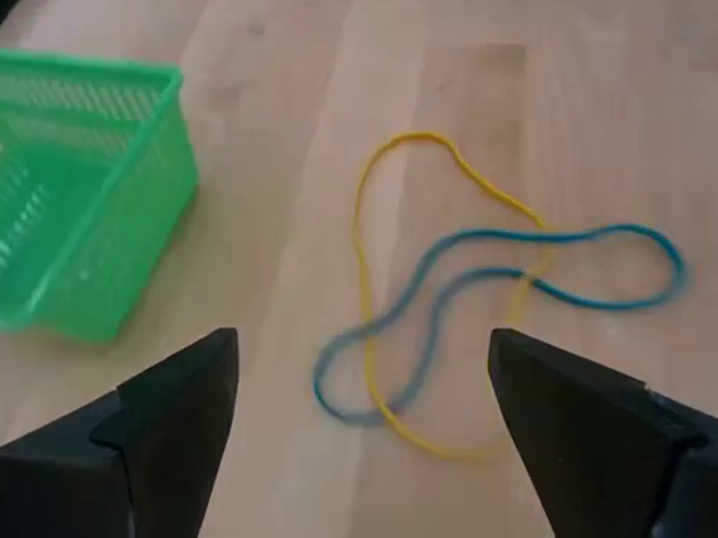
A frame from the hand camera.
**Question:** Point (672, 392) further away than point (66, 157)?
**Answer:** No.

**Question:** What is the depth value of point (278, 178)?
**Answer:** The picture puts point (278, 178) at a depth of 22.4 centimeters.

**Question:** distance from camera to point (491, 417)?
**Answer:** The camera sees point (491, 417) at a depth of 16.3 centimeters.

